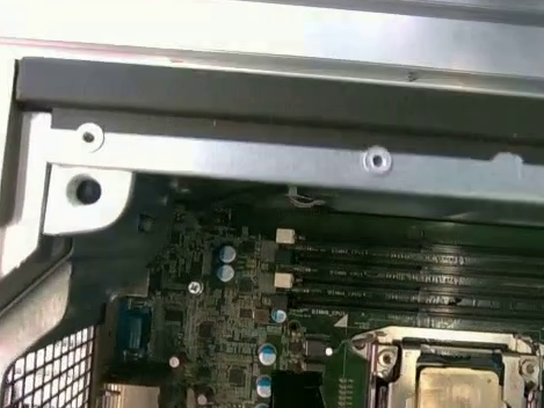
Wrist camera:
Input: Pick the farther one: pixel (449, 27) or pixel (354, 240).
(A) pixel (449, 27)
(B) pixel (354, 240)
Output: A
Input: Looking at this photo, what's the depth of pixel (140, 336)?
(A) 10 cm
(B) 5 cm
(C) 45 cm
(D) 22 cm
Output: D
Input: What's the camera depth reading for pixel (244, 11)?
(A) 12 cm
(B) 6 cm
(C) 26 cm
(D) 3 cm
Output: C
Input: Tell me the distance from the camera to pixel (513, 339).
(A) 22 cm
(B) 16 cm
(C) 11 cm
Output: A
Input: How far from the camera would you say pixel (211, 281) is?
(A) 22 cm
(B) 37 cm
Output: A
Input: What depth would a depth sensor at the camera report for pixel (386, 336)?
(A) 11 cm
(B) 22 cm
(C) 5 cm
(D) 47 cm
Output: B
